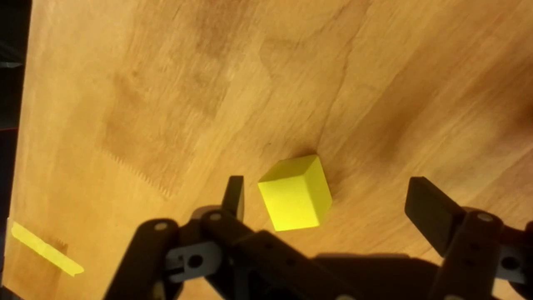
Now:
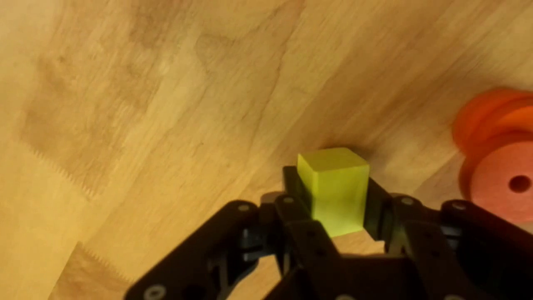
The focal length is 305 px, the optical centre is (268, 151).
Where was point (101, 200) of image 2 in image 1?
[177, 199]
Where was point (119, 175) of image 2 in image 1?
[192, 176]
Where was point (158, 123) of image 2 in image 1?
[226, 127]
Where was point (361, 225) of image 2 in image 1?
moved
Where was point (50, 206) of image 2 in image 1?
[131, 206]
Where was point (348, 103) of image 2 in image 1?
[419, 97]
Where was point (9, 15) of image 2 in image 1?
[86, 37]
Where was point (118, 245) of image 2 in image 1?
hidden
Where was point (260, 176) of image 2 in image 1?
[327, 172]
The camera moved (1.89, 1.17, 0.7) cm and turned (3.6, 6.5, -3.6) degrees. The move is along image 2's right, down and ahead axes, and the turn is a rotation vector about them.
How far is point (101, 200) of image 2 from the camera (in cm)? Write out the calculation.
In image 1: (177, 199)
Lens distortion: small
With the camera's turn undone = (177, 199) rotated by (-3.6, -6.5, 3.6) degrees = (133, 214)
Parallax in x = 133 − 101 = 32 px
Pixels from centre = 133 − 268 = -135 px
Depth = (focal length × move right − pixels from centre × move ahead) / parallax = (305 × 1.89 − (-135) × 0.7) / 32 = (576.45 − (-94.5)) / 32 = 670.95 / 32 = 21.0 cm
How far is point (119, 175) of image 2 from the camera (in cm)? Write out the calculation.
In image 1: (192, 176)
Lens distortion: small
With the camera's turn undone = (192, 176) rotated by (-3.6, -6.5, 3.6) degrees = (151, 191)
Parallax in x = 151 − 119 = 32 px
Pixels from centre = 151 − 268 = -117 px
Depth = (focal length × move right − pixels from centre × move ahead) / parallax = (305 × 1.89 − (-117) × 0.7) / 32 = (576.45 − (-81.9)) / 32 = 658.35 / 32 = 20.6 cm
